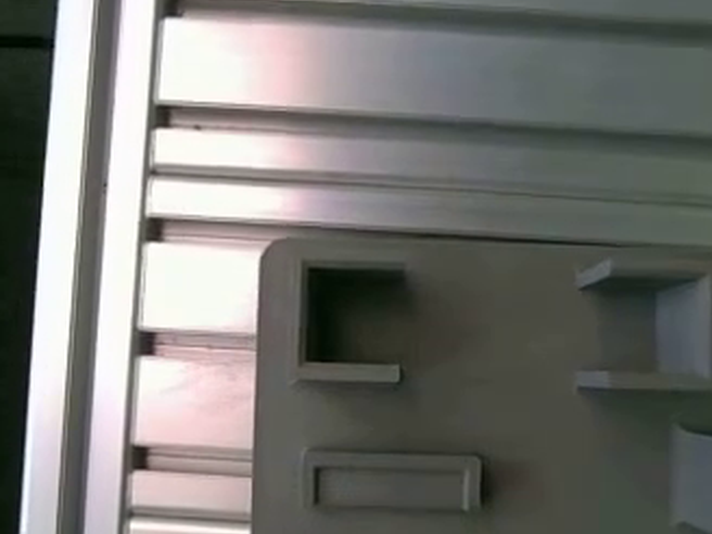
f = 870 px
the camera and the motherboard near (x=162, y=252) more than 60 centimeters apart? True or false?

I don't see the motherboard anywhere in the frame.

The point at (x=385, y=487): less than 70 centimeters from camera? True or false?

True

